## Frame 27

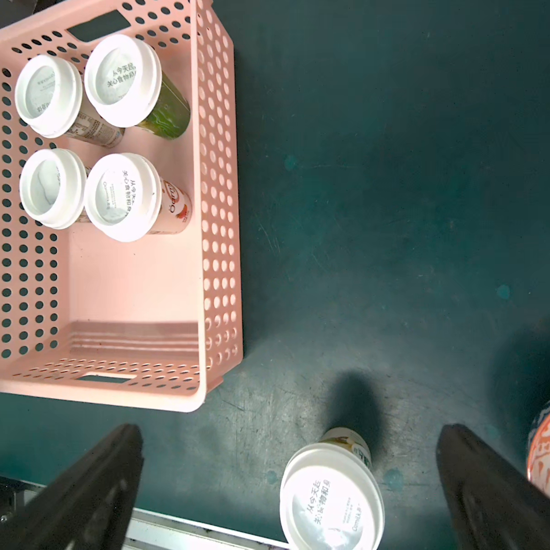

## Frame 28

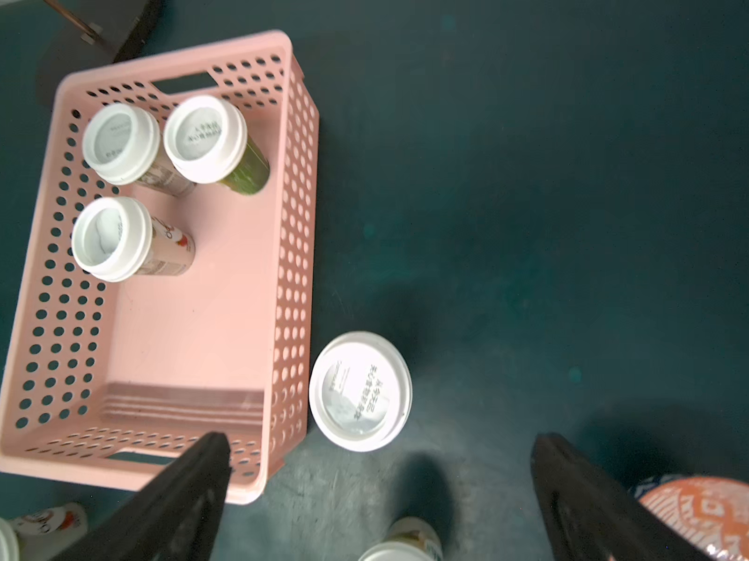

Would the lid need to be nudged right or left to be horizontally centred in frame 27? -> right
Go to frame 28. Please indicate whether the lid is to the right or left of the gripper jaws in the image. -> left
